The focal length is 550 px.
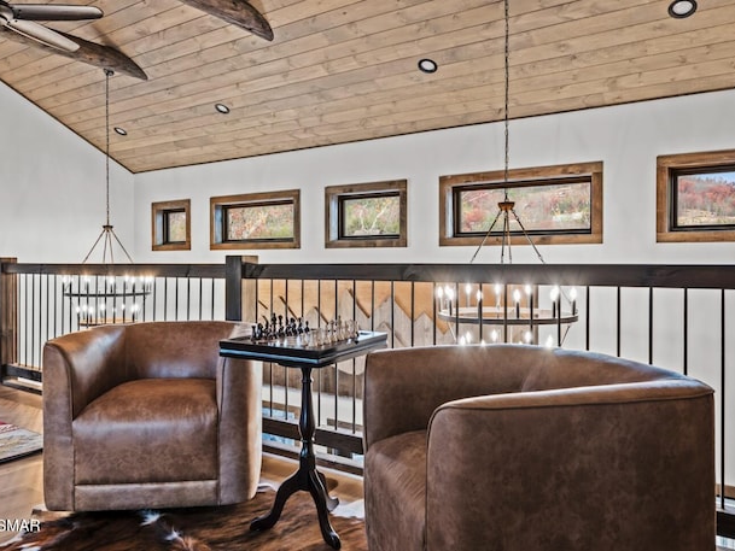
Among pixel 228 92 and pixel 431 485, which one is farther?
pixel 228 92

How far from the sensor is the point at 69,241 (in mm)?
6688

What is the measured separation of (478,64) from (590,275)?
2369mm

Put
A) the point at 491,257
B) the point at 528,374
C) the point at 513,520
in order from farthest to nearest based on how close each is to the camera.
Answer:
the point at 491,257 → the point at 528,374 → the point at 513,520

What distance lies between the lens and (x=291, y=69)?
4.63 meters

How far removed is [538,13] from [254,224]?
405 cm

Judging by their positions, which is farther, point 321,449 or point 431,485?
point 321,449

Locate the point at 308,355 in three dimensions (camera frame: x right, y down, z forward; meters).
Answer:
(-0.21, 0.29, 1.99)

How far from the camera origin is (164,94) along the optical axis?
5439 millimetres

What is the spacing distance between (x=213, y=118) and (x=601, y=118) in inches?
146

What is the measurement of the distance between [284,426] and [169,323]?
0.84m

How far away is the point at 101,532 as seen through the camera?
2.20 m

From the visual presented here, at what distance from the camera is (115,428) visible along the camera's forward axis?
2.27 m

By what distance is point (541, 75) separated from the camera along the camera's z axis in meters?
4.02

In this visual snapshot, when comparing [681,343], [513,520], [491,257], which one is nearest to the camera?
[513,520]

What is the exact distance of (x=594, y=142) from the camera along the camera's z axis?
4.33m

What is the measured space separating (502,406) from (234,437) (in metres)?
1.47

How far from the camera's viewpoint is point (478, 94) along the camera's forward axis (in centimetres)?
443

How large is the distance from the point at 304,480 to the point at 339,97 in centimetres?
355

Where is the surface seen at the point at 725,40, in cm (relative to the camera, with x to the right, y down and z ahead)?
(218, -143, 338)

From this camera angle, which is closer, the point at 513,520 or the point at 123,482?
the point at 513,520

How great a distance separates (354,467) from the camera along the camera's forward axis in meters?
2.82

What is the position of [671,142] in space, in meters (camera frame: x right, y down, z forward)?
(2.22, -0.97, 4.04)
